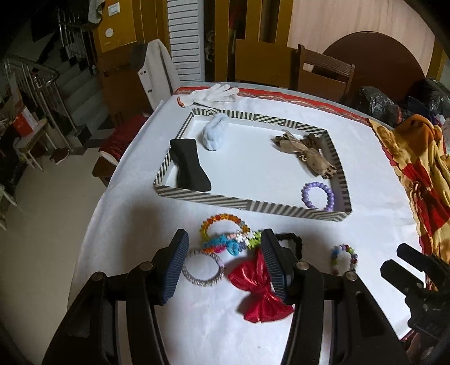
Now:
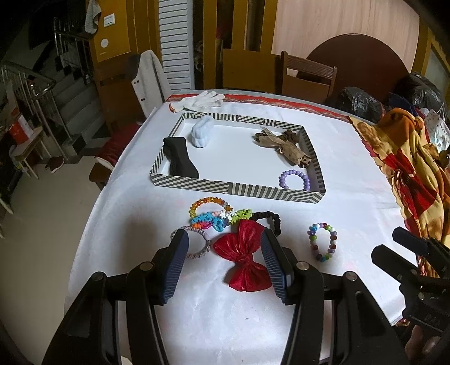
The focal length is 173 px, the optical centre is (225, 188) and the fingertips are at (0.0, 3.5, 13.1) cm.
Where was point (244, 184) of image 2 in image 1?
[265, 203]
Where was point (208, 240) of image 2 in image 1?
[221, 266]
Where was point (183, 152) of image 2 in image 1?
[192, 159]
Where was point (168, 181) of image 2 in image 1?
[176, 194]
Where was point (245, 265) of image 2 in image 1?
[262, 297]
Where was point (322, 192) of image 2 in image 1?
[347, 212]
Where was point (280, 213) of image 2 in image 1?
[302, 235]
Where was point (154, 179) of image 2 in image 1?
[159, 190]
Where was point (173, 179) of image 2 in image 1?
[181, 192]
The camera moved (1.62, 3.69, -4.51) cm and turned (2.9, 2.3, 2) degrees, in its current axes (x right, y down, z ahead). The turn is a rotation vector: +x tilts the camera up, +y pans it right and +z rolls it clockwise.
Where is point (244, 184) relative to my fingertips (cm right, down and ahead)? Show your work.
Same point in image 1: (265, 203)
Lens distortion: small
Without the rotation = (265, 203) rotated by (-2.9, -2.3, -2) degrees = (259, 210)
Shift in y = 210 - 184 = 26 px
Pixels from centre = 210 - 188 = 22 px
Depth = (focal length · move down - pixels from centre · move ahead) / shift = (173 · 3.69 - 22 · (-4.51)) / 26 = (638.37 - (-99.22)) / 26 = 737.59 / 26 = 28.4 cm
Right of the camera = (x - centre x) · depth / focal length = (244 - 225) · 28.4 / 173 = 3.1 cm
Down from the camera = (y - centre y) · depth / focal length = (184 - 188) · 28.4 / 173 = -0.7 cm
From the fingertips = (right, down, depth) - fingertips = (3.1, -0.7, 28.4) - (0.0, 3.5, 13.1) = (3.1, -4.2, 15.3) cm
Between the fingers? no
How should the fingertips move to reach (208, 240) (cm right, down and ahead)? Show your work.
Same point in image 1: (221, 266)
Lens distortion: too large to triangulate
Depth by eye ≈ 25.5 cm
Right of the camera ≈ -2.6 cm
Down from the camera ≈ 7.9 cm
From the fingertips = (right, down, depth) - fingertips = (-2.6, 7.9, 25.5) - (0.0, 3.5, 13.1) = (-2.6, 4.4, 12.4) cm
Between the fingers? no
